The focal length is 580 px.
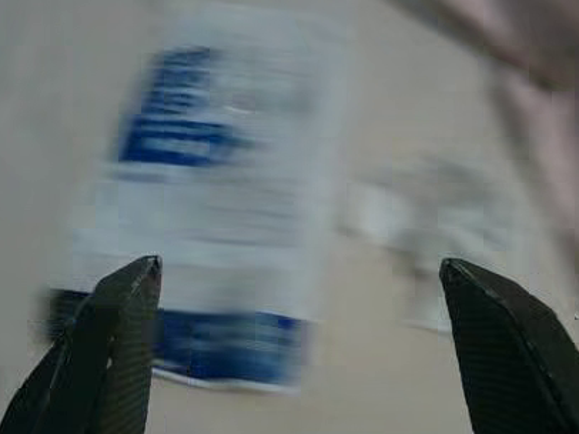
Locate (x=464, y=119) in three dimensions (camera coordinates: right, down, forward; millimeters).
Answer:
(132, -74, 446)

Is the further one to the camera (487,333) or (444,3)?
(444,3)

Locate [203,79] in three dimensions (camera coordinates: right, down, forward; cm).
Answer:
(-6.9, -11.0, 46.1)

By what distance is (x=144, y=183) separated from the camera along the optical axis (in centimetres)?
41.5

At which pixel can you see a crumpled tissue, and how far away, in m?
(432,220), 0.386 m

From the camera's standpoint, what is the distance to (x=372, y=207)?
1.318ft

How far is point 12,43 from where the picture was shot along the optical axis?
1.659ft

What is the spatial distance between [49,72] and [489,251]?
379 millimetres

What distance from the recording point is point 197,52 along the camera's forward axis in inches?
18.93

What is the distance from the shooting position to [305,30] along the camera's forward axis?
49.6 centimetres

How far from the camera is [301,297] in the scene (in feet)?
1.185

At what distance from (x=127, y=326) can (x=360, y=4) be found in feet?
1.600

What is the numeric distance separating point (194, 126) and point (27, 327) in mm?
182

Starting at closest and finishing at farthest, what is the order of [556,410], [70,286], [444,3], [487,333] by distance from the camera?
[556,410]
[487,333]
[70,286]
[444,3]

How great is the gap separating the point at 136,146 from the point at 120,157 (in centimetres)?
1.4

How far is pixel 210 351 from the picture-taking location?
34.5cm

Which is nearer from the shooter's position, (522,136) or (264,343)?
(264,343)

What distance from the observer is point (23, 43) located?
0.506 meters
